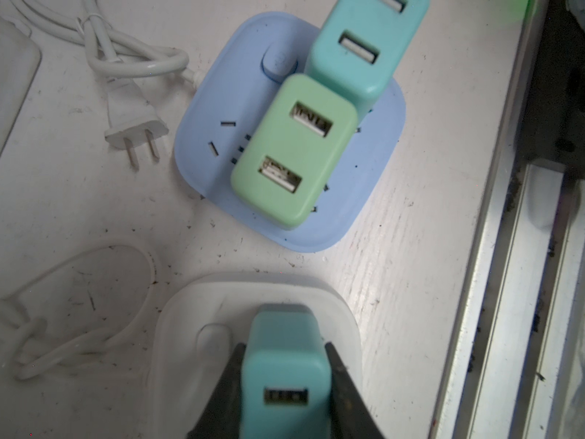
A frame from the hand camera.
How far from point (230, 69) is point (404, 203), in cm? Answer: I get 11.7 cm.
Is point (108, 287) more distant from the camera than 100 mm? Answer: yes
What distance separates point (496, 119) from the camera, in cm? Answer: 15.2 cm from the camera.
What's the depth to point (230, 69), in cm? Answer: Looks like 11.8 cm.
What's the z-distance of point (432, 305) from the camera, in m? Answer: About 0.147 m from the camera.
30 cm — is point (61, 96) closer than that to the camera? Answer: yes
